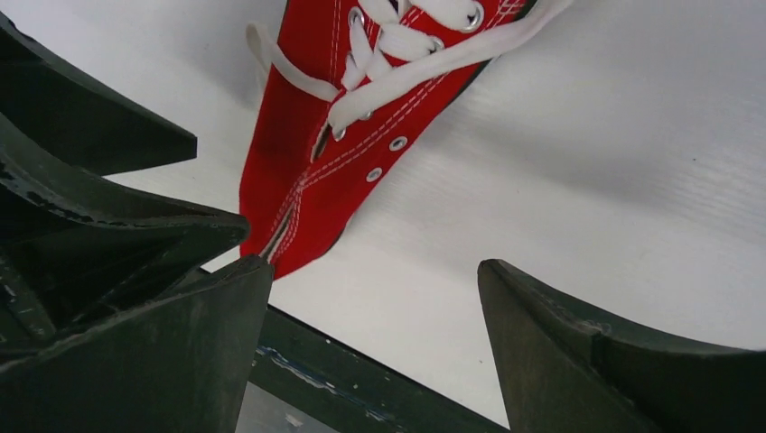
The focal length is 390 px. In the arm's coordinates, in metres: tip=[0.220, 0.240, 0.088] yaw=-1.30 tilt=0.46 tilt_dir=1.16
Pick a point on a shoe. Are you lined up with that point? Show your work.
Shoe: at (370, 62)
Going straight down, the gripper lands at: (427, 174)
Gap right in the image ≈ -0.015 m
Gap up in the image ≈ 0.065 m
Image right, in the arm's axes = (cos(yaw), sin(yaw)) = (cos(-1.30), sin(-1.30)) = (0.267, -0.964)
Image up, in the arm's axes = (-sin(yaw), cos(yaw)) = (0.964, 0.267)
Move = gap right * image right + gap up * image up = -0.015 * (0.267, -0.964) + 0.065 * (0.964, 0.267) = (0.059, 0.032) m
New position = tip + move = (0.220, 0.240) + (0.059, 0.032) = (0.279, 0.272) m
Length of the move = sqrt(0.059^2 + 0.032^2) = 0.067 m
Lined up (within 0.02 m)? 0.067 >= 0.02, so no
